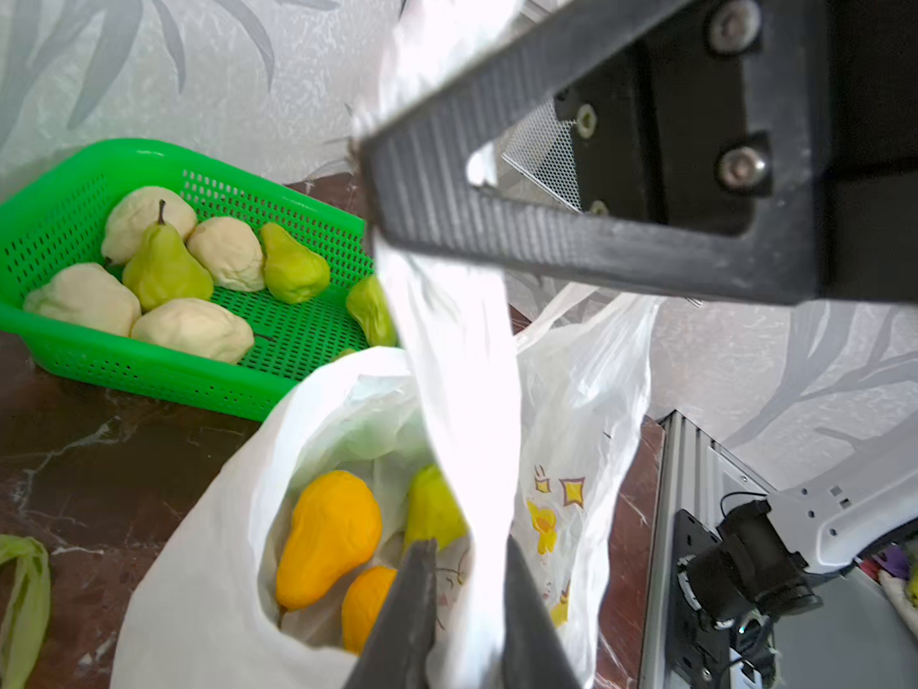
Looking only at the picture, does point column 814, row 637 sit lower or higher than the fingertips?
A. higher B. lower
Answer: B.
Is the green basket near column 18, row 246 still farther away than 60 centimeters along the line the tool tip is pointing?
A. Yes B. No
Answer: B.
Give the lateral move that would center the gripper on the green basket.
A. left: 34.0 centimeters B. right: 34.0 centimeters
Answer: A.
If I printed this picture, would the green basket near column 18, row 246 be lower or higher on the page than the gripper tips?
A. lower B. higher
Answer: B.
